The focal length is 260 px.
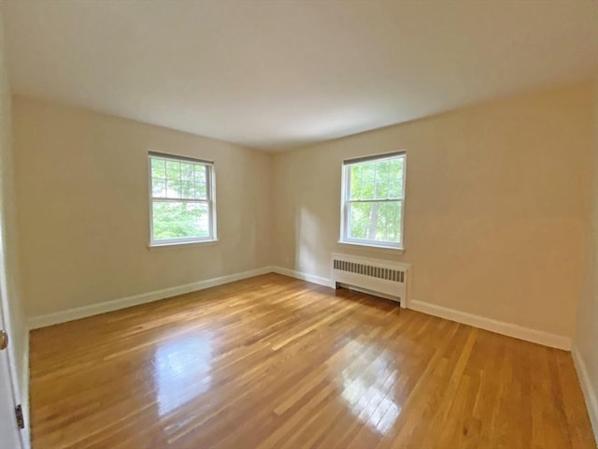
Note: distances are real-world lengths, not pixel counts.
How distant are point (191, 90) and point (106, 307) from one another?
2758mm

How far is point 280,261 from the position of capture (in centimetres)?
517

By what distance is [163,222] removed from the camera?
3.79 meters

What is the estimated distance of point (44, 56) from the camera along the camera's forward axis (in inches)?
76.7

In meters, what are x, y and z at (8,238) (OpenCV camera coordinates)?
(-1.96, 0.10, 1.76)

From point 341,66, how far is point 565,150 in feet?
7.20

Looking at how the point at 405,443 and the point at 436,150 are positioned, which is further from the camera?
the point at 436,150

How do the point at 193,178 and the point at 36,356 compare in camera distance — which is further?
the point at 193,178

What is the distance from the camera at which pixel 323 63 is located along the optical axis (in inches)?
79.1

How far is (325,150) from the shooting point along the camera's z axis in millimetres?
4273

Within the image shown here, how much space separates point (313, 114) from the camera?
3.06 metres

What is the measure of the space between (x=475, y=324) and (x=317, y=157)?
316 centimetres

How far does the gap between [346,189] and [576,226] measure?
2534mm

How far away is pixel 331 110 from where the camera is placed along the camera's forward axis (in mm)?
2943

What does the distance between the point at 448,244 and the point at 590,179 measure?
4.19 ft

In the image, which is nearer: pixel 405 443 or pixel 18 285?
pixel 405 443

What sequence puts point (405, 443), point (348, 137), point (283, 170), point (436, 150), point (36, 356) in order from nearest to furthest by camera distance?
1. point (405, 443)
2. point (36, 356)
3. point (436, 150)
4. point (348, 137)
5. point (283, 170)

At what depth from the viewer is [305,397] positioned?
5.84 ft

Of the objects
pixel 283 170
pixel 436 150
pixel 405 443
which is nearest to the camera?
pixel 405 443

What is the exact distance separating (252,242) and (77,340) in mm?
2851

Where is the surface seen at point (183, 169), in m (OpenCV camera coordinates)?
(-1.76, -0.84, 3.98)

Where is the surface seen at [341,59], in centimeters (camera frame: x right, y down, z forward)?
(32, -124, 196)

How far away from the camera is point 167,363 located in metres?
2.16
